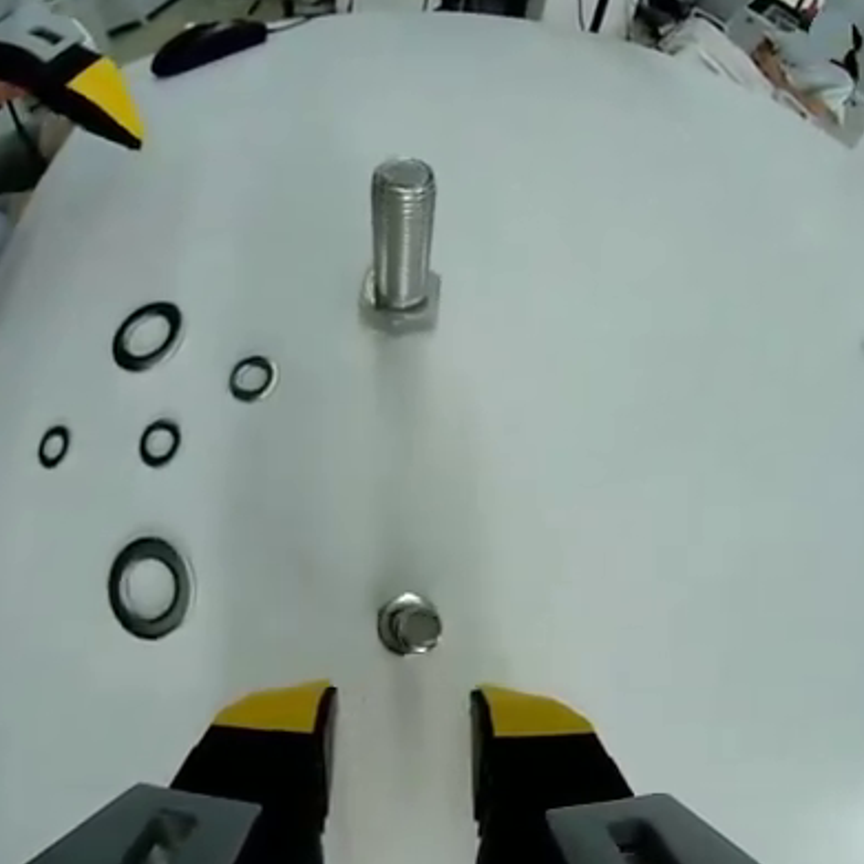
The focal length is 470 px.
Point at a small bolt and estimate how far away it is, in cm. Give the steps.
Pixel: (412, 624)
Opposite edges: (378, 624), (440, 624)
Size in the image = 440 − 378 = 62 px
Physical size ≈ 1.9 cm
Distance from the camera = focal length × physical size / size in the image = 470 × 1.9 / 62 = 14.4 cm
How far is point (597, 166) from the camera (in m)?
0.206
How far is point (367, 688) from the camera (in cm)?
13.7
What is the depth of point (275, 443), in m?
0.159
